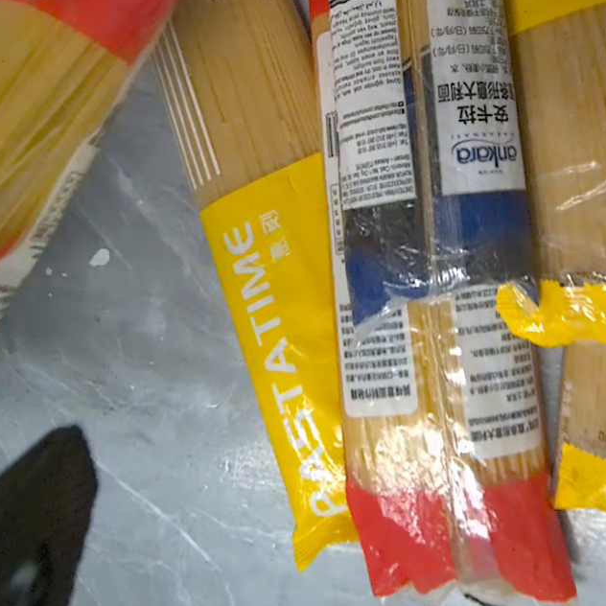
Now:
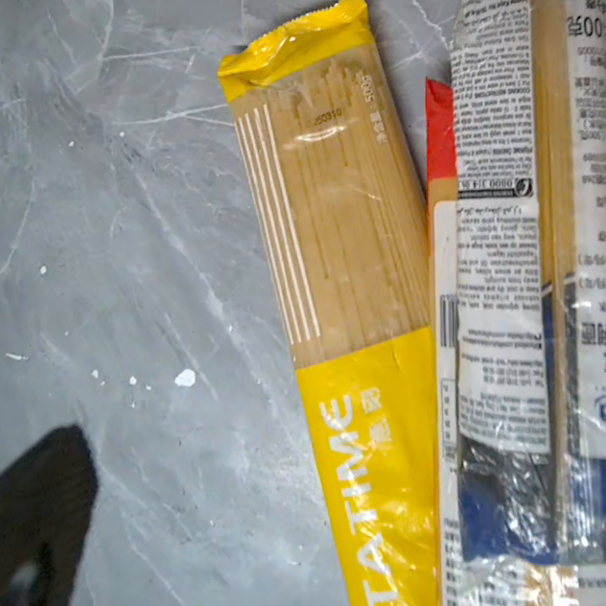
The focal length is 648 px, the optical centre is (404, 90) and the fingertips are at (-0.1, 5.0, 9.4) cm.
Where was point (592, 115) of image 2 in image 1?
out of view
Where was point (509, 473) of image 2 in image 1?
[383, 224]
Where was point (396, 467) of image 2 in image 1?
[296, 277]
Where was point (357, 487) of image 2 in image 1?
[261, 301]
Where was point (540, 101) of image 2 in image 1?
out of view
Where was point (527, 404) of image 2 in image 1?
[394, 161]
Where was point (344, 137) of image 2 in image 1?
out of view
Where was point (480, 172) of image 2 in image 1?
out of view
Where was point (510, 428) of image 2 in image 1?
[381, 185]
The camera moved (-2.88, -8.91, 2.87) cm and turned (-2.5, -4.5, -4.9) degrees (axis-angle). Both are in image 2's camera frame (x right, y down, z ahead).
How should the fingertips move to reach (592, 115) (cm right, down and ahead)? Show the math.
Same point in image 1: out of view, so can't triangulate
Depth ≈ 24.4 cm
Right of the camera = (x − centre x) × depth / focal length = (592 − 404) × 24.4 / 648 = 7.1 cm
Down from the camera = (y − centre y) × depth / focal length = (115 − 90) × 24.4 / 648 = 0.9 cm
Offset = (right, down, depth) − fingertips = (7.1, 0.9, 24.4) − (-0.1, 5.0, 9.4) = (7.2, -4.1, 15.0) cm
Is that point where the fingertips would close? no
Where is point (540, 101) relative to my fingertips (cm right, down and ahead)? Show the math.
Same point in image 1: out of view, so can't triangulate
Depth ≈ 24.9 cm
Right of the camera = (x − centre x) × depth / focal length = (540 − 404) × 24.9 / 648 = 5.2 cm
Down from the camera = (y − centre y) × depth / focal length = (101 − 90) × 24.9 / 648 = 0.4 cm
Offset = (right, down, depth) − fingertips = (5.2, 0.4, 24.9) − (-0.1, 5.0, 9.4) = (5.3, -4.6, 15.5) cm
Is that point where the fingertips would close? no
